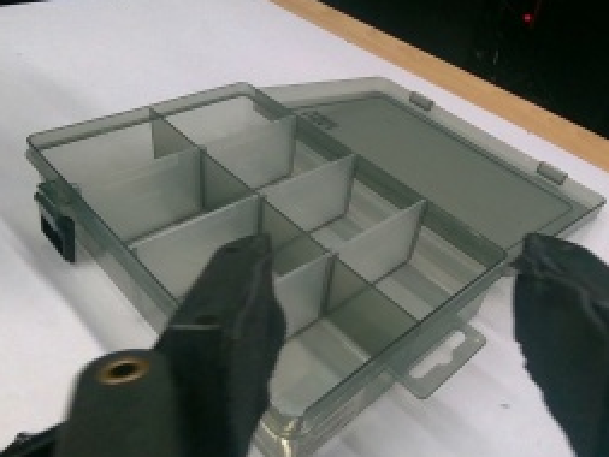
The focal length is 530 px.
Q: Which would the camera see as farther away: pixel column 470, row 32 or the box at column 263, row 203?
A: Pixel column 470, row 32 sits farther back.
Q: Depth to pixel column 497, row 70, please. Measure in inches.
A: Close to 70.8 inches.
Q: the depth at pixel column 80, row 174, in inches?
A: Approximately 11.1 inches.
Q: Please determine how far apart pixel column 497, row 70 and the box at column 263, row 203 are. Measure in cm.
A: Straight line: 178.8 centimetres.
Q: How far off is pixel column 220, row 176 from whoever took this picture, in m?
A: It's about 0.263 metres away.
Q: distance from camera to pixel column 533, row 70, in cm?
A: 177.8 centimetres.
